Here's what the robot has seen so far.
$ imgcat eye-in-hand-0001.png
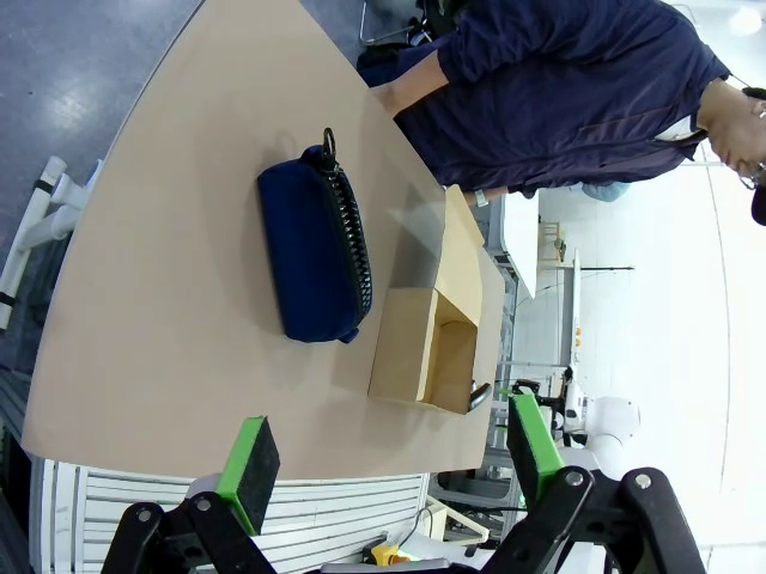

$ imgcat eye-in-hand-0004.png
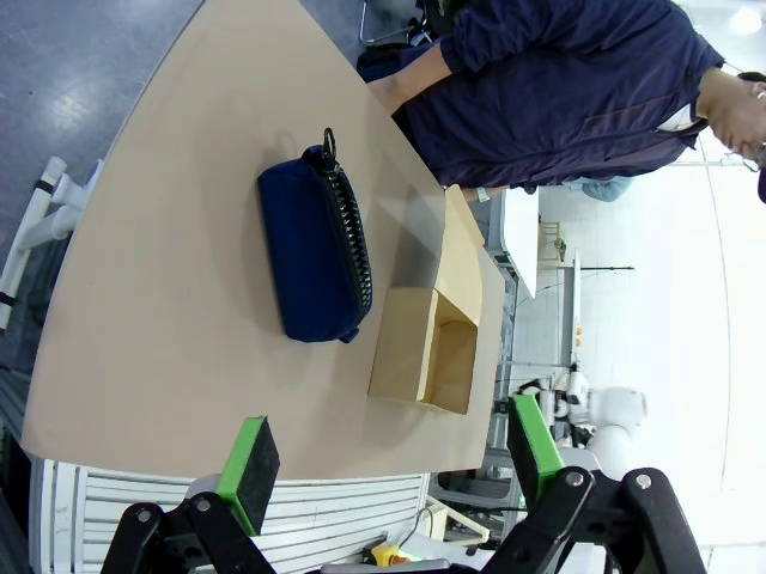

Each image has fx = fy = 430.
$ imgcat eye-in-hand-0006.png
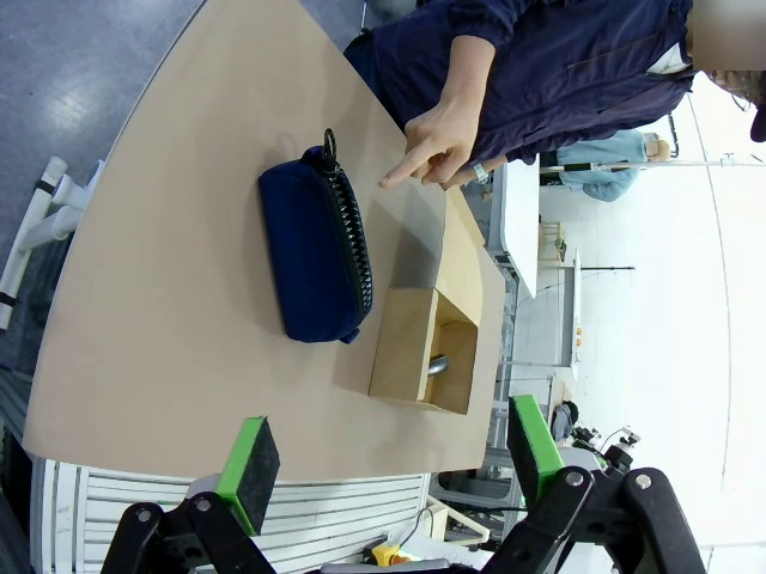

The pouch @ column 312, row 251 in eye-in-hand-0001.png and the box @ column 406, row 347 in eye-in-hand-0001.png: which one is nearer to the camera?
the pouch
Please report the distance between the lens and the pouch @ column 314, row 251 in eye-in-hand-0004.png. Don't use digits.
forty-six centimetres
